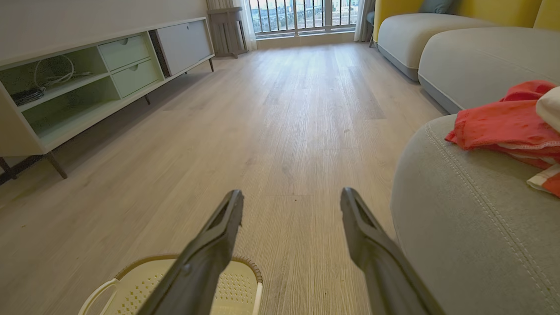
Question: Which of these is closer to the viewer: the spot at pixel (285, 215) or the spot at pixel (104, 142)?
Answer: The spot at pixel (285, 215).

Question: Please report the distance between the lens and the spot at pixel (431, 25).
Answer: 1.54 meters.

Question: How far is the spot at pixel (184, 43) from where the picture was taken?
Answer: 2.08 meters.

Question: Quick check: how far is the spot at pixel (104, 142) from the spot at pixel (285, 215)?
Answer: 1.28 meters.

